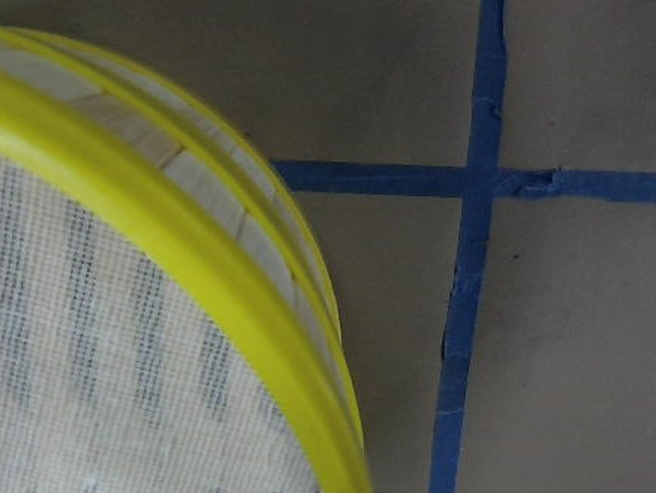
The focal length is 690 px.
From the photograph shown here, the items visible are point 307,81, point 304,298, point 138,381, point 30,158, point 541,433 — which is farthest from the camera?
point 541,433

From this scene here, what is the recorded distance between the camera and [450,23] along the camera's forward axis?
217 mm

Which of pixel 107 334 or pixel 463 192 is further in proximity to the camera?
pixel 463 192

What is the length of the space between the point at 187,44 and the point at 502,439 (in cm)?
17.6

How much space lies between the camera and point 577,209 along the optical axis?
23.3 centimetres

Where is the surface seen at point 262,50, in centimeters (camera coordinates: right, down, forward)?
(-2.0, -6.1, 21.8)

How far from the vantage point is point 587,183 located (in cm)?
23.1

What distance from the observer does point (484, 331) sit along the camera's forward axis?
244mm

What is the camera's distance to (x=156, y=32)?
215 millimetres

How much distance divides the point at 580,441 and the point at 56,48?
0.219m

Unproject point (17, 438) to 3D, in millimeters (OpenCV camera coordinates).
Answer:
(-73, 45, 159)

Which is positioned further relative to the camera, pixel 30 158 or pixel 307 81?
pixel 307 81

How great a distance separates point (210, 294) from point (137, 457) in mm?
74

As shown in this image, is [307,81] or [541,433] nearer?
[307,81]

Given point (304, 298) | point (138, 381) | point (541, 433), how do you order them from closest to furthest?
point (304, 298)
point (138, 381)
point (541, 433)

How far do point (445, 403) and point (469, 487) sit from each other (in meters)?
0.037

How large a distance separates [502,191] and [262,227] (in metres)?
0.117

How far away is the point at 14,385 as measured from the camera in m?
0.155

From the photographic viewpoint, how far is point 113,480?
160mm

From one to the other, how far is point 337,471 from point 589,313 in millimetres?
157

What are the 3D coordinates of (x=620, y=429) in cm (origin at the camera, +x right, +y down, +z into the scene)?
(10.8, 6.8, 25.5)

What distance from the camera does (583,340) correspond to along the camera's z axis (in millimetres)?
246

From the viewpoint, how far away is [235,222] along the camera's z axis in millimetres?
118
